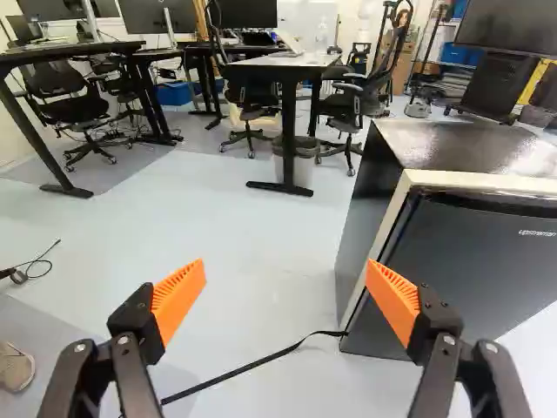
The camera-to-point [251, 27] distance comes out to 1.680 m.
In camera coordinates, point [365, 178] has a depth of 0.652 m.
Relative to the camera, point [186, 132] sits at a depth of 2.733 m.
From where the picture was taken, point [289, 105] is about 1.166 m away.
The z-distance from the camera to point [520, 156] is 0.444 m.
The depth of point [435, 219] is 0.371 m.
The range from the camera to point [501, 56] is 2.716 m.
